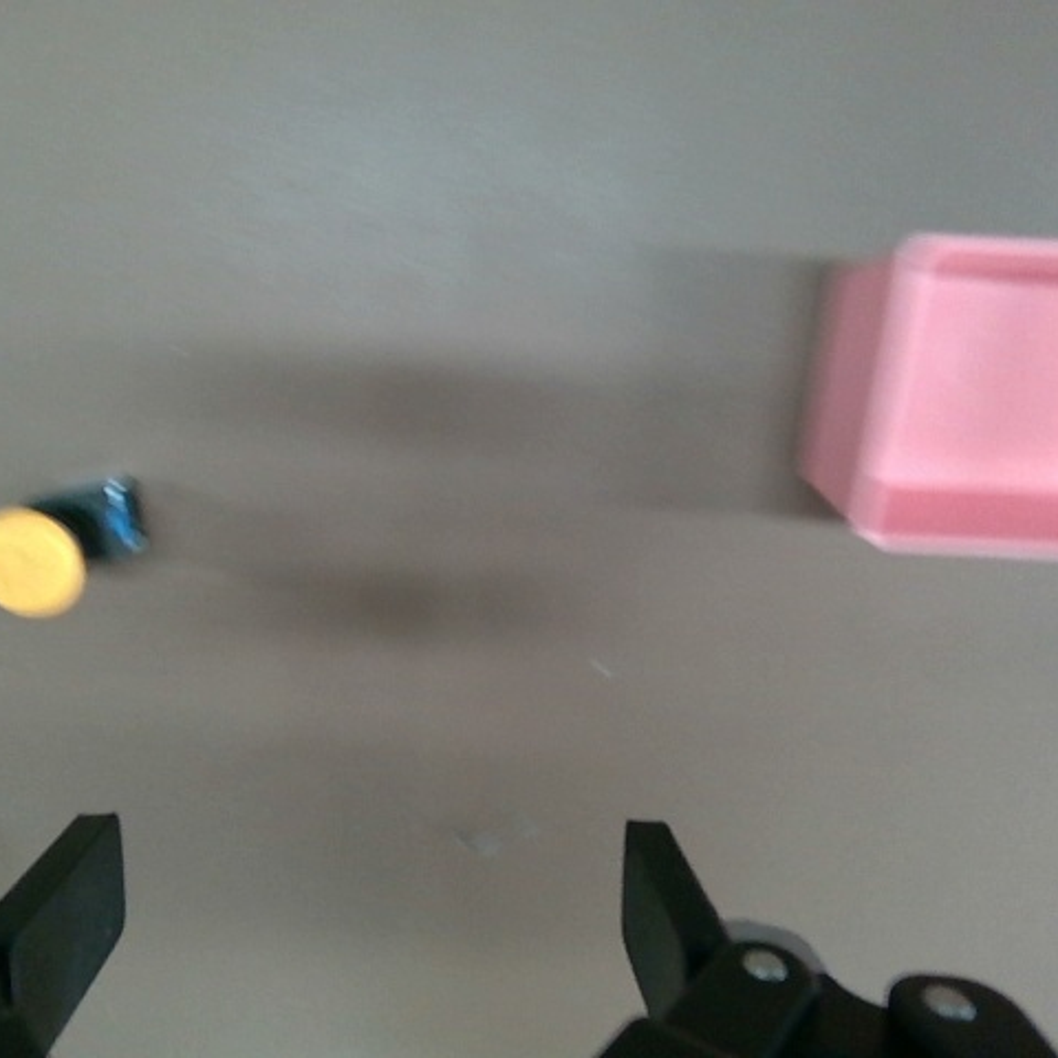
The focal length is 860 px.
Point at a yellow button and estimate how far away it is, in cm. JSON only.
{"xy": [23, 556], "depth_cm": 30.1}
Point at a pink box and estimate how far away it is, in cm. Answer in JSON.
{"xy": [973, 395], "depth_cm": 36.9}
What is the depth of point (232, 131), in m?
0.338
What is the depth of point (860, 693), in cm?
40.8
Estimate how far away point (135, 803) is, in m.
0.418
